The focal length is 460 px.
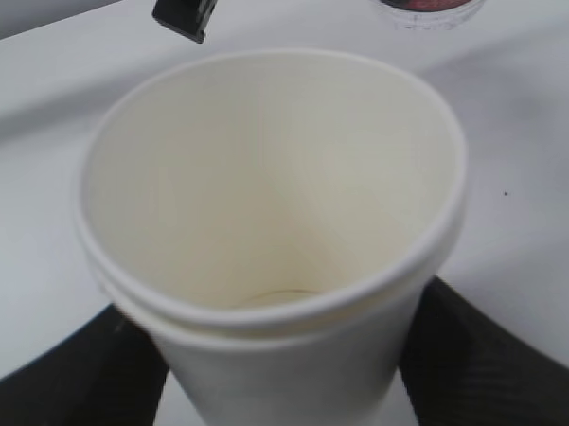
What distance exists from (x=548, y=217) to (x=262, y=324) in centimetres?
20.5

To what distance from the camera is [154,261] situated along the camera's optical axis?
0.10 metres

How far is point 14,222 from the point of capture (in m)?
0.32

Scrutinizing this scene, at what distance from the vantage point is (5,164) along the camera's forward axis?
0.38m

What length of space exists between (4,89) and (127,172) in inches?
20.19

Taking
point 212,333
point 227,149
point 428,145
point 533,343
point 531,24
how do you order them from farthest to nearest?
point 531,24, point 533,343, point 227,149, point 428,145, point 212,333

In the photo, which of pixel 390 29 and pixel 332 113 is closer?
pixel 332 113

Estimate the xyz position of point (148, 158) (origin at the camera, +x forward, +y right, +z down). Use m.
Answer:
(0.099, -0.029, -0.012)

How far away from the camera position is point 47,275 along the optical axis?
0.27m

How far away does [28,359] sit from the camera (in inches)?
9.12

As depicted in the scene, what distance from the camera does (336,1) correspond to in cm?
48.1

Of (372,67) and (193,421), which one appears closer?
(372,67)

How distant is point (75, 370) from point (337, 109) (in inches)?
2.83

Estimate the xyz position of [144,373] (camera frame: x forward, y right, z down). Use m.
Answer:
(0.096, -0.028, 0.032)

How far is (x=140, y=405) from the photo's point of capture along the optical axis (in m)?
0.10

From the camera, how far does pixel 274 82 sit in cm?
10.4

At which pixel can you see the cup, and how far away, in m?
(268, 203), 0.128 m

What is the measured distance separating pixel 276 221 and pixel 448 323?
59 mm
